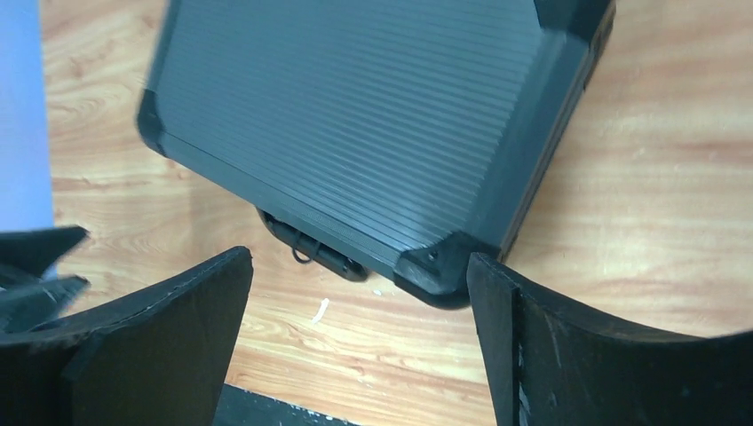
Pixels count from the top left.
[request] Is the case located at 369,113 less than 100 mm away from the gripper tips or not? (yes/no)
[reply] no
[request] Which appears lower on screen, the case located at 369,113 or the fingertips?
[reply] the fingertips
